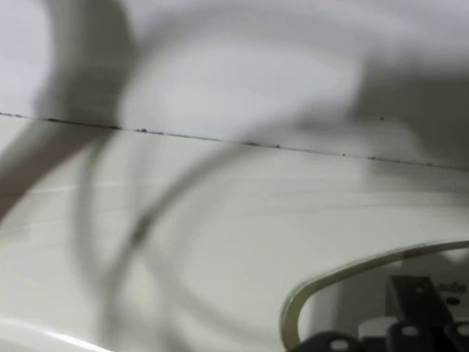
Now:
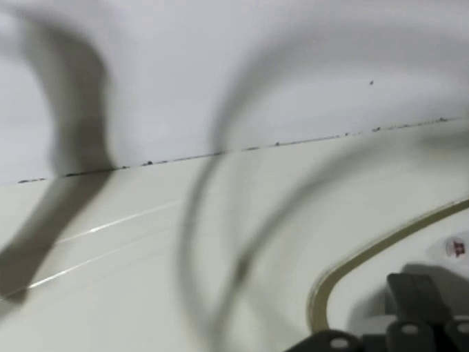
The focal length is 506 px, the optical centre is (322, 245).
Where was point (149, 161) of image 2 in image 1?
[144, 129]
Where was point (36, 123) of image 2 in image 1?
[32, 61]
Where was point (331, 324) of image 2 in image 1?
[301, 336]
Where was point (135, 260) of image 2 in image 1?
[116, 230]
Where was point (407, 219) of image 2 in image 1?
[383, 250]
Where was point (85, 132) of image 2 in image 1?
[85, 84]
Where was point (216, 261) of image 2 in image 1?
[199, 250]
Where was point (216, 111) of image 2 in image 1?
[230, 102]
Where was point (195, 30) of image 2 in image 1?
[237, 26]
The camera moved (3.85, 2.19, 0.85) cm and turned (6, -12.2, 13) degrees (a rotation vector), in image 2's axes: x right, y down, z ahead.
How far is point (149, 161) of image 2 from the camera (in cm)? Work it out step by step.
Same point in image 1: (144, 129)
Lens distortion: small
With the camera's turn undone = (144, 129) rotated by (-6, 12.2, -13) degrees = (245, 216)
Shift in x = 245 - 149 = 96 px
Pixels from centre = 245 - 322 = -77 px
Depth = (focal length * move right - pixels from centre * move ahead) / shift = (506 * 3.85 - (-77) * 0.85) / 96 = (1948.1 - (-65.45)) / 96 = 2013.55 / 96 = 21.0 cm
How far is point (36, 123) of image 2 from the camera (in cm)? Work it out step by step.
Same point in image 1: (32, 61)
Lens distortion: small
With the camera's turn undone = (32, 61) rotated by (-6, 12.2, -13) degrees = (142, 183)
Shift in x = 142 - 36 = 106 px
Pixels from centre = 142 - 322 = -180 px
Depth = (focal length * move right - pixels from centre * move ahead) / shift = (506 * 3.85 - (-180) * 0.85) / 106 = (1948.1 - (-153)) / 106 = 2101.1 / 106 = 19.8 cm
